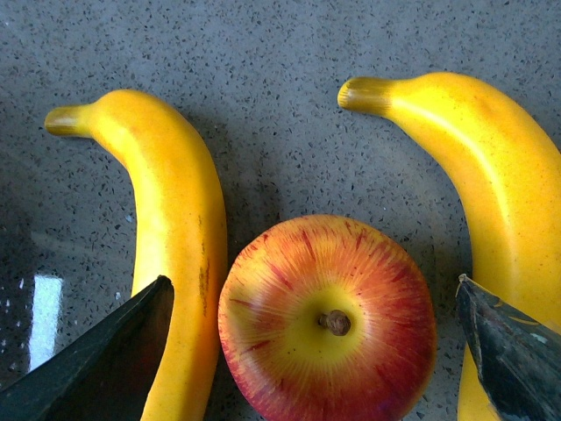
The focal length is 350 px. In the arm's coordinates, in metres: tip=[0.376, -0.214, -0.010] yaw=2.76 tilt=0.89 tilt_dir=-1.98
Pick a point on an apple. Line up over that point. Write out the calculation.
Apple: at (328, 324)
Going straight down, the gripper lands at: (309, 289)
Offset right in the image ≈ 0.006 m
Offset up in the image ≈ -0.009 m
Image right, in the arm's axes = (cos(yaw), sin(yaw)) = (cos(2.76), sin(2.76)) = (-0.928, 0.372)
Image up, in the arm's axes = (-sin(yaw), cos(yaw)) = (-0.372, -0.928)
Move = offset right × image right + offset up × image up = 0.006 × (-0.928, 0.372) + (-0.009) × (-0.372, -0.928) = (-0.002, 0.011) m
New position = tip + move = (0.376, -0.214) + (-0.002, 0.011) = (0.374, -0.203) m
Distance to move = √((-0.002)² + 0.011²) = 0.011 m
Already lined up (within 0.02 m)? 0.011 < 0.02, so yes
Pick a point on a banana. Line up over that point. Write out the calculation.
Banana: at (164, 155)
Going straight down, the gripper lands at: (309, 289)
Offset right in the image ≈ -0.058 m
Offset up in the image ≈ 0.058 m
Image right, in the arm's axes = (cos(yaw), sin(yaw)) = (cos(2.76), sin(2.76)) = (-0.928, 0.372)
Image up, in the arm's axes = (-sin(yaw), cos(yaw)) = (-0.372, -0.928)
Move = offset right × image right + offset up × image up = -0.058 × (-0.928, 0.372) + 0.058 × (-0.372, -0.928) = (0.032, -0.075) m
New position = tip + move = (0.376, -0.214) + (0.032, -0.075) = (0.408, -0.289) m
Distance to move = √(0.032² + (-0.075)²) = 0.082 m
Already lined up (within 0.02 m)? 0.082 ≥ 0.02, so no
